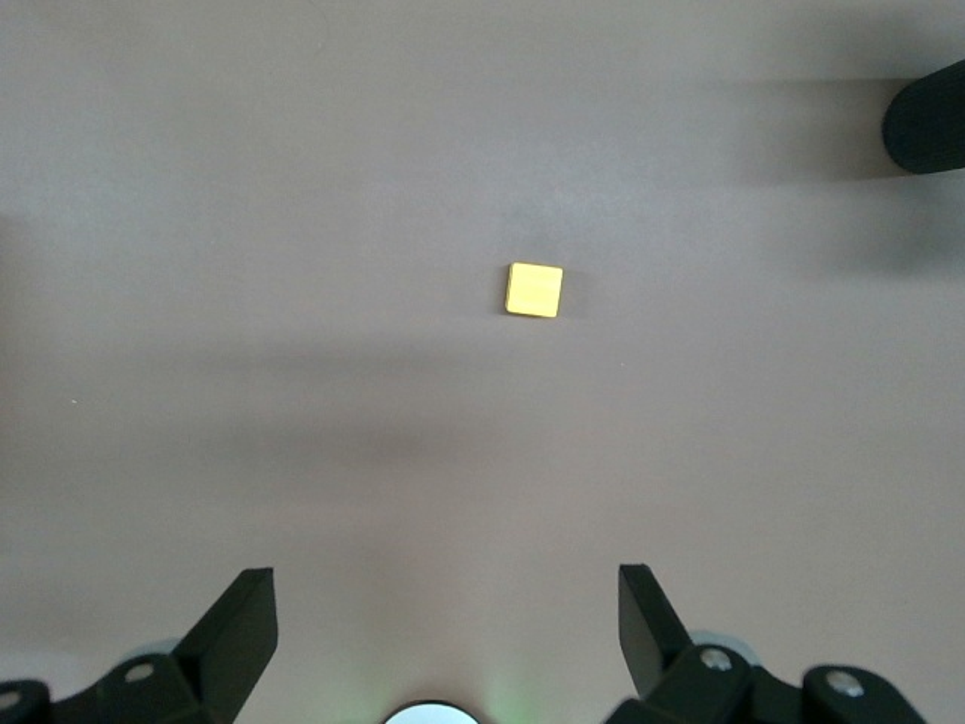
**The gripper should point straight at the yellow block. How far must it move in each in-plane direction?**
right: 63 mm, up: 92 mm

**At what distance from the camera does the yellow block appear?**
approximately 581 mm

